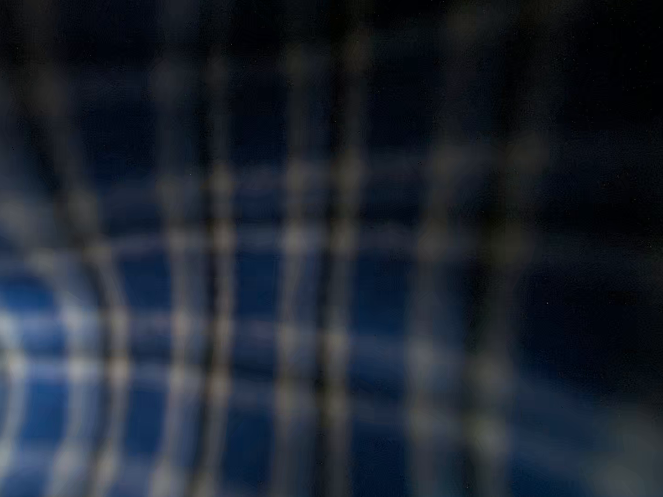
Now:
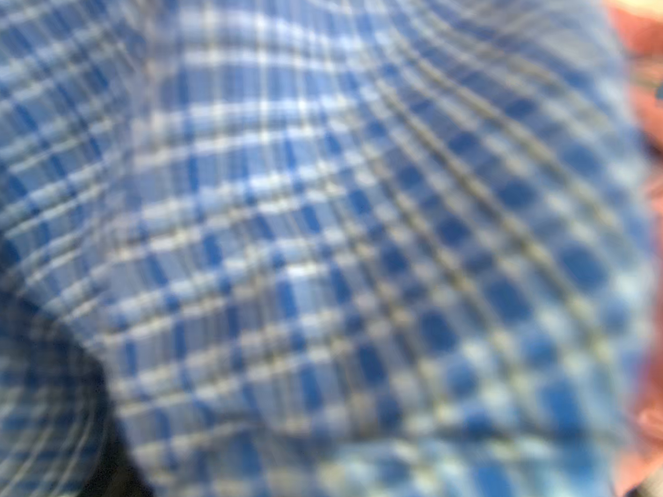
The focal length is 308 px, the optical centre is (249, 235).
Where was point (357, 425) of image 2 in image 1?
moved
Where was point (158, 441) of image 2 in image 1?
moved
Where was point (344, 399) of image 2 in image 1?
moved
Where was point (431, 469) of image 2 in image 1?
moved
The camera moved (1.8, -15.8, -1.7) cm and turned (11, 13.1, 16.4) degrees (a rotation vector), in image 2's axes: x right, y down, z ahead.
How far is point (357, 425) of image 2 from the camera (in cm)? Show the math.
In image 1: it moved, so can't triangulate
Depth by eye ≈ 3.5 cm
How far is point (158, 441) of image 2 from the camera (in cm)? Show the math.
In image 1: it moved, so can't triangulate
Depth by eye ≈ 3.9 cm
